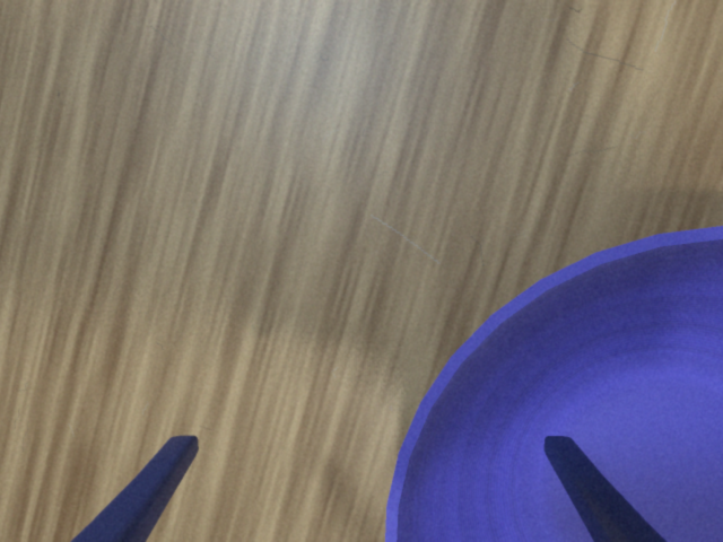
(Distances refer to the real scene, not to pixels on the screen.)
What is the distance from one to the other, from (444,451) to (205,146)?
127 mm

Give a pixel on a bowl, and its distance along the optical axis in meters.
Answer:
(658, 396), 0.155 meters

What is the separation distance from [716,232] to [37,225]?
215 millimetres

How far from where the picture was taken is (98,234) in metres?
0.191

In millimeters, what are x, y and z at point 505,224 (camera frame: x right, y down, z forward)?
(46, -15, 164)

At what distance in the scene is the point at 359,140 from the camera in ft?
0.562

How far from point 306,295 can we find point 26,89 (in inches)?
4.96

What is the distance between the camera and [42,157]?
19.4 centimetres

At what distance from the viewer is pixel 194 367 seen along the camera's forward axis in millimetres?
188

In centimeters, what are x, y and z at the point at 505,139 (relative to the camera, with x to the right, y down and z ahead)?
(4.6, -4.2, 16.2)

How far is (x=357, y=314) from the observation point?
6.90 inches

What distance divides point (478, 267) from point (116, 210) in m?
0.128

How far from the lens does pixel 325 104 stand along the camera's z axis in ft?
0.567

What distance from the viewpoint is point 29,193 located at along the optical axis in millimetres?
195

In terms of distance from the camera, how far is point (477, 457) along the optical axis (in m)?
0.157
